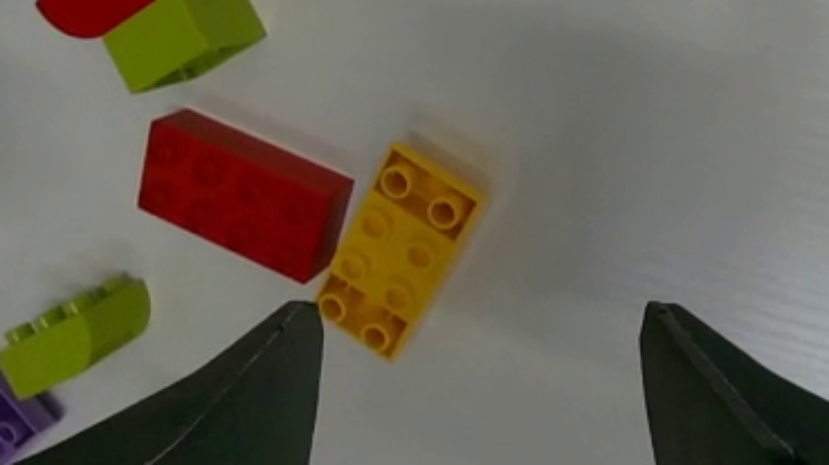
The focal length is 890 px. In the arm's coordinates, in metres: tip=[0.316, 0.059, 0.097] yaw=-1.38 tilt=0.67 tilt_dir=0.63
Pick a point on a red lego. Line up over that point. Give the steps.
Red lego: pixel (241, 196)
Going straight down, the gripper lands at: (609, 170)
Offset right in the picture: about -0.109 m
Offset up in the picture: about -0.012 m
Picture right, in the arm's axes = (cos(yaw), sin(yaw)) = (cos(-1.38), sin(-1.38)) = (0.190, -0.982)
Picture up, in the arm's axes = (-sin(yaw), cos(yaw)) = (0.982, 0.190)
Move = offset right * picture right + offset up * picture up = -0.109 * (0.190, -0.982) + (-0.012) * (0.982, 0.190) = (-0.032, 0.105) m
Target = tip + move = (0.316, 0.059) + (-0.032, 0.105) = (0.284, 0.164) m
Distance to move = sqrt((-0.032)^2 + 0.105^2) = 0.110 m
Already lined up (within 0.02 m)? 0.110 >= 0.02, so no
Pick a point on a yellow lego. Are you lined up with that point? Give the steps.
Yellow lego: pixel (401, 248)
Going straight down, the gripper lands at: (609, 170)
Offset right in the picture: about -0.057 m
Offset up in the picture: about -0.023 m
Picture right, in the arm's axes = (cos(yaw), sin(yaw)) = (cos(-1.38), sin(-1.38)) = (0.190, -0.982)
Picture up, in the arm's axes = (-sin(yaw), cos(yaw)) = (0.982, 0.190)
Move = offset right * picture right + offset up * picture up = -0.057 * (0.190, -0.982) + (-0.023) * (0.982, 0.190) = (-0.033, 0.052) m
Target = tip + move = (0.316, 0.059) + (-0.033, 0.052) = (0.283, 0.111) m
Distance to move = sqrt((-0.033)^2 + 0.052^2) = 0.062 m
Lined up (within 0.02 m)? 0.062 >= 0.02, so no
